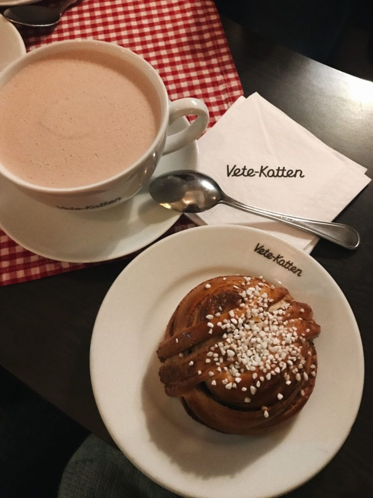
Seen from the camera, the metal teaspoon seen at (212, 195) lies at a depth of three hundred seventy-six millimetres.
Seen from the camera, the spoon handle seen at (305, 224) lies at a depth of three hundred seventy-three millimetres.
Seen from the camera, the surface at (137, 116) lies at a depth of three hundred forty millimetres.
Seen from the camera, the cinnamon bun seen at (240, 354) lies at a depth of three hundred twenty-four millimetres.
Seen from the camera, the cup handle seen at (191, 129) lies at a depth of three hundred fifty-three millimetres.
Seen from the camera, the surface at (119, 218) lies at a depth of three hundred sixty-six millimetres.
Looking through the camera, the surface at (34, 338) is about three hundred fifty-six millimetres away.
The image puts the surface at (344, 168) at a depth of three hundred ninety-five millimetres.
